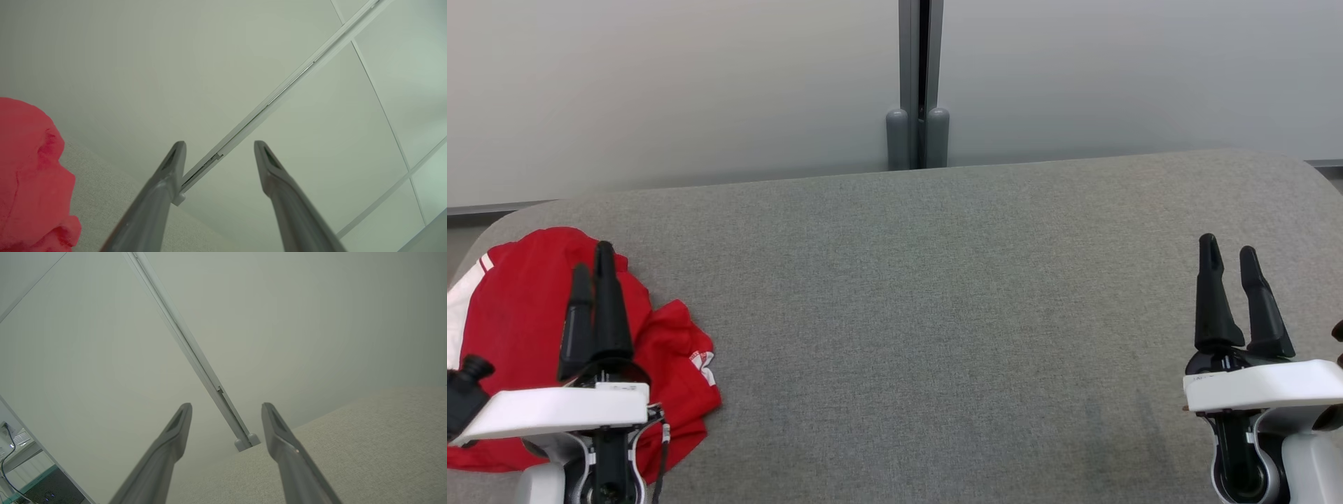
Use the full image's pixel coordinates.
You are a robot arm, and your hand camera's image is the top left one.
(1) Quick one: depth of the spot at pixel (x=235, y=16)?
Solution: 0.611 metres
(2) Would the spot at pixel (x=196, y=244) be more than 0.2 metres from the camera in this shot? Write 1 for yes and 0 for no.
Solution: 1
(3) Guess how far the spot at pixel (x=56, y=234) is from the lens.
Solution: 0.163 metres
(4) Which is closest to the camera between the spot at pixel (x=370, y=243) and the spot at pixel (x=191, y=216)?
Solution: the spot at pixel (x=191, y=216)
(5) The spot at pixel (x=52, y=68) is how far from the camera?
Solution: 0.539 metres
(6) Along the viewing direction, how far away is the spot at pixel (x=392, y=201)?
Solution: 1.043 metres
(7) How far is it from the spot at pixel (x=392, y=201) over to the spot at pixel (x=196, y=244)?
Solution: 1.325 metres
